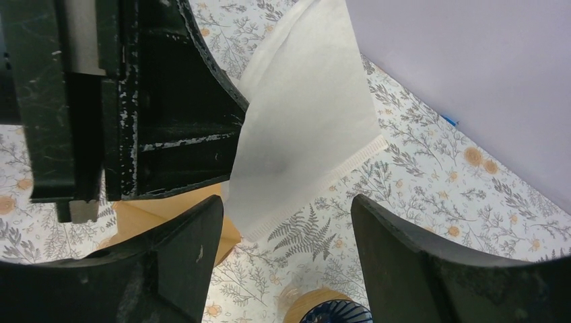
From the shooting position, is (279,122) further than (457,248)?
Yes

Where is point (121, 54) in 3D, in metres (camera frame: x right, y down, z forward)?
(-0.049, -0.032, 0.084)

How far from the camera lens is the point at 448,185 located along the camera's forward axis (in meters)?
0.555

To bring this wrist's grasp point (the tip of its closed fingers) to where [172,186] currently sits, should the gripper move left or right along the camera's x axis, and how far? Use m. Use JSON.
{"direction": "left", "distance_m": 0.049}

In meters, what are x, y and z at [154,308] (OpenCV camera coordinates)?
(-0.035, 0.037, 0.075)

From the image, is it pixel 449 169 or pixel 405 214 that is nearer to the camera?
pixel 405 214

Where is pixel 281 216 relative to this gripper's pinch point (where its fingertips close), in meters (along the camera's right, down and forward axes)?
(-0.003, 0.012, 0.020)

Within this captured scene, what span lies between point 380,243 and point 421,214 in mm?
483

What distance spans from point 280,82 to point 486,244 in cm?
57.4

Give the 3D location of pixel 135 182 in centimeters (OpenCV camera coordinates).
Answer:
(-5.7, 0.6, 10.8)

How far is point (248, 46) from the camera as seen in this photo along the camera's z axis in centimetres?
58.7

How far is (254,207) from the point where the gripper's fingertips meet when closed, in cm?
2.0

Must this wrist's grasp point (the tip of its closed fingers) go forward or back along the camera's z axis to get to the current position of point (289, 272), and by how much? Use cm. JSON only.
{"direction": "forward", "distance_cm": 32.1}

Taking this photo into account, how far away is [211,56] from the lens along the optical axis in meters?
0.105

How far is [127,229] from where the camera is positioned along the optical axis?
257mm

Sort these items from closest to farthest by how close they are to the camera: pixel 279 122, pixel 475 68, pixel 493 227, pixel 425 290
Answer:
pixel 425 290 < pixel 279 122 < pixel 475 68 < pixel 493 227

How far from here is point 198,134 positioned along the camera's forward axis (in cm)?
12.2

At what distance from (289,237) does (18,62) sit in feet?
1.465

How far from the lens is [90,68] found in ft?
0.261

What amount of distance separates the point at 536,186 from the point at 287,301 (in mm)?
542

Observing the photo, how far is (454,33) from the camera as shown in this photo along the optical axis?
0.473 metres

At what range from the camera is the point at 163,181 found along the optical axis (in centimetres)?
12.2

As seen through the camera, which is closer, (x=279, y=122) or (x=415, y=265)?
(x=415, y=265)

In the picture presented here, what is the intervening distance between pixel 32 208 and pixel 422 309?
57.2 centimetres

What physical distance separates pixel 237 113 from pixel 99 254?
0.244 ft

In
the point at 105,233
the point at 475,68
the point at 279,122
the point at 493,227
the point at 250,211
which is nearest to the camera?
the point at 279,122

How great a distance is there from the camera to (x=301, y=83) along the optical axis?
13.2 centimetres
